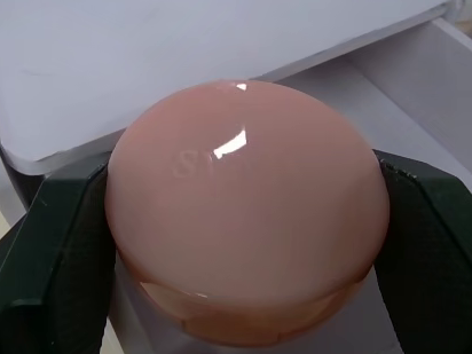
The physical width of the pink makeup sponge at (248,204) comes out to 54mm.
